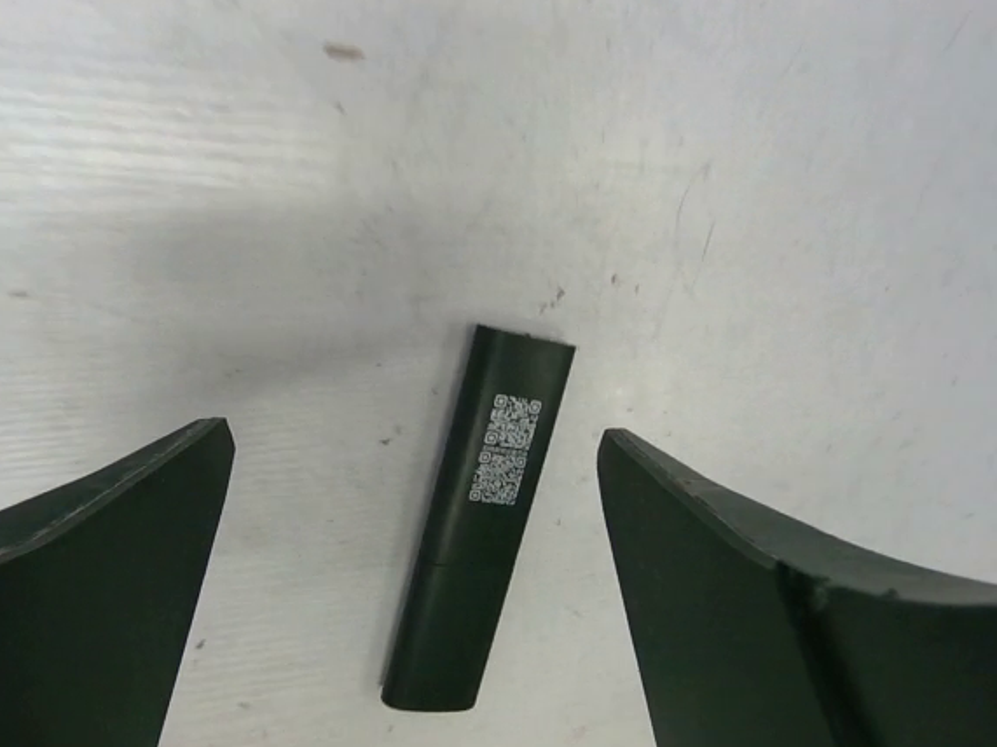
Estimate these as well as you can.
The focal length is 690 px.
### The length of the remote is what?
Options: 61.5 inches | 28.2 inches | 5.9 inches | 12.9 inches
5.9 inches

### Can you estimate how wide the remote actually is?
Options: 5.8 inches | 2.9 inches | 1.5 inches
1.5 inches

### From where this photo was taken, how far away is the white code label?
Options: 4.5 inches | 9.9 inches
9.9 inches

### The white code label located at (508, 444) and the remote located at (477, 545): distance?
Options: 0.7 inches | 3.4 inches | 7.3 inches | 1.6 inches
1.6 inches

